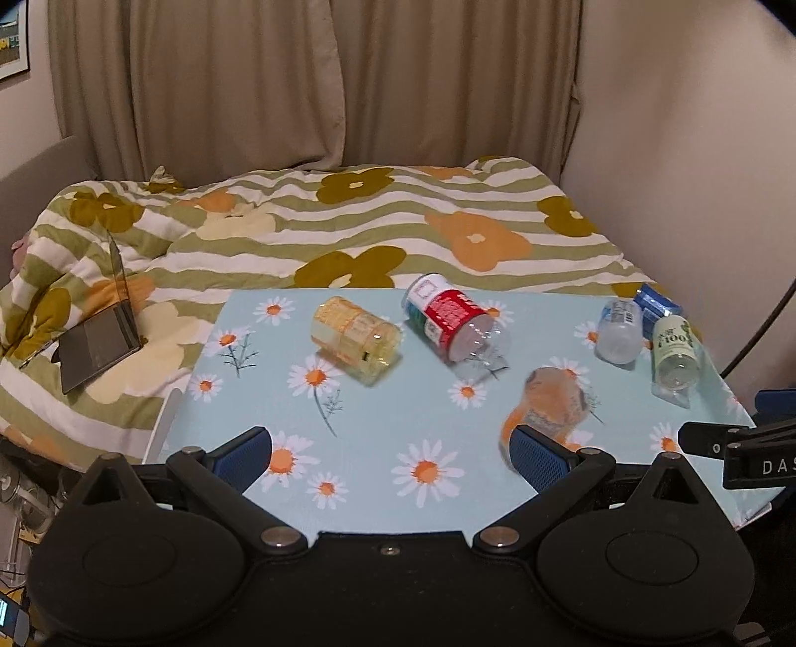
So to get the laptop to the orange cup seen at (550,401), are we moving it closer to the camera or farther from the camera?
closer
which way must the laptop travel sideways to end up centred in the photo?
right
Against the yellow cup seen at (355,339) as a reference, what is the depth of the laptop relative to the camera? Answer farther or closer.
farther
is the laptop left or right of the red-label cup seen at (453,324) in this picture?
left
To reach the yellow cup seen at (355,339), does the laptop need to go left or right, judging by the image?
right
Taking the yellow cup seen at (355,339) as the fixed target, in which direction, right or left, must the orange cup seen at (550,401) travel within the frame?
left
